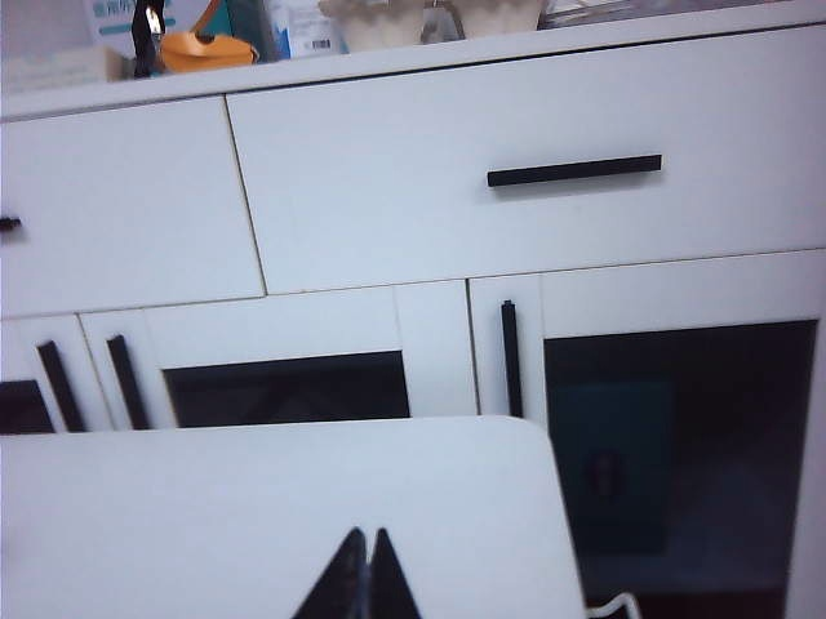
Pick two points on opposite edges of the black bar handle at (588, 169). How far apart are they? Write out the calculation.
Physical span ~ 14.8 cm
Endpoints: (487, 179), (661, 162)
Apparent span = sqrt((661 - 487)**2 + (179 - 162)**2) = 175 px
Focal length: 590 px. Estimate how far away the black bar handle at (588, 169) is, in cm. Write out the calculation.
Distance = focal length * physical span / apparent span = 590 * 14.8 / 175 = 49.9 cm
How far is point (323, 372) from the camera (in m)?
0.612
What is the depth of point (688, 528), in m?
0.696
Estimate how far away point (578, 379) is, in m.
0.610
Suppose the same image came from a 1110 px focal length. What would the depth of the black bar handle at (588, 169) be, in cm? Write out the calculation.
Distance = focal length * physical span / apparent span = 1110 * 14.8 / 175 = 93.9 cm
